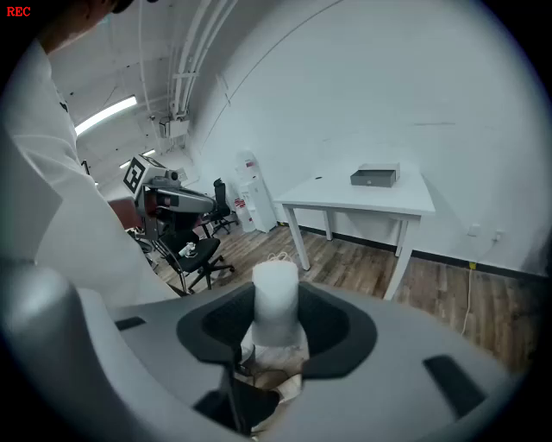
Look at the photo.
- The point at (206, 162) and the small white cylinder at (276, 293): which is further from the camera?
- The point at (206, 162).
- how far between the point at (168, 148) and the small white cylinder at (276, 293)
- 4.93 m.
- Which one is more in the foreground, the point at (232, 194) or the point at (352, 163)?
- The point at (352, 163).
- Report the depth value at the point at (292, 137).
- 1.10 m.
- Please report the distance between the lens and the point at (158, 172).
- 0.19 m.
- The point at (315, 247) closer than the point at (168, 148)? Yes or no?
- Yes.
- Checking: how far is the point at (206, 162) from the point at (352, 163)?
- 3.27 m.
